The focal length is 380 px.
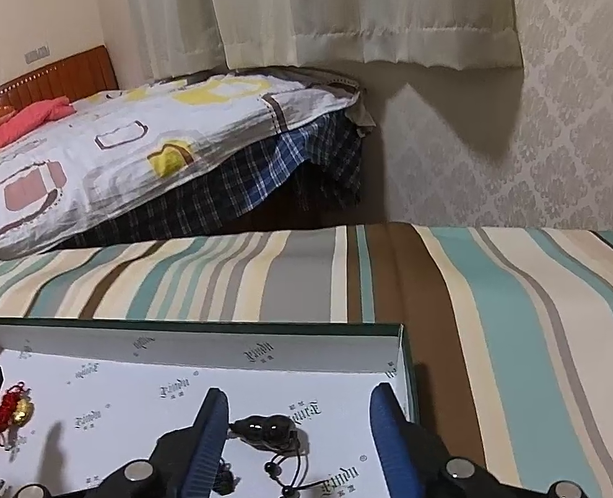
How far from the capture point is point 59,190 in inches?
22.51

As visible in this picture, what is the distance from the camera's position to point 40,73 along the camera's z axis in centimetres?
184.8

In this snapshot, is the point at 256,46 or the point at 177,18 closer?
the point at 256,46

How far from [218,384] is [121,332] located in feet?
0.229

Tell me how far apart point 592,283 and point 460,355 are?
0.147m

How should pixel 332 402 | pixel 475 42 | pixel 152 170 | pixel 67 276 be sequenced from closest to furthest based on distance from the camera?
pixel 332 402 → pixel 67 276 → pixel 475 42 → pixel 152 170

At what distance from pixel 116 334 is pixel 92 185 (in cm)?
48.7

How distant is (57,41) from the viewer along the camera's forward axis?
6.199 feet

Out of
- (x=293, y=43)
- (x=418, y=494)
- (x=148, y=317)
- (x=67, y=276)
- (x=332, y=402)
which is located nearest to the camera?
(x=418, y=494)

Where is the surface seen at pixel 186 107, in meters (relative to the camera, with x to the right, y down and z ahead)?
(-0.267, -0.328, 0.791)

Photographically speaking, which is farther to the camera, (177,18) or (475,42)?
(177,18)

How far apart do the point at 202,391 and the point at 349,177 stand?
2.633 ft

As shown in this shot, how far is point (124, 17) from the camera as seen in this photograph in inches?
70.22

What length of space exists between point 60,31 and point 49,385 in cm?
276.1

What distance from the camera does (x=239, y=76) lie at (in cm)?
104.1

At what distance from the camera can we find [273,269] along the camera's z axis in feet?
0.916

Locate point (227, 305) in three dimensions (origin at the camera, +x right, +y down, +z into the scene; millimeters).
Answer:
(-54, 38, 254)

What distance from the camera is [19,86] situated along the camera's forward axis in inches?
69.82

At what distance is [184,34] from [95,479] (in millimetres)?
1263

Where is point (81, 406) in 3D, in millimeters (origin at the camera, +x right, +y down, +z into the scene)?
(-140, 92, 190)

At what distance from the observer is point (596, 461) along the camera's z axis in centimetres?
12.5

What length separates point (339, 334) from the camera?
186 millimetres

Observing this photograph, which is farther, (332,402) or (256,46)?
(256,46)
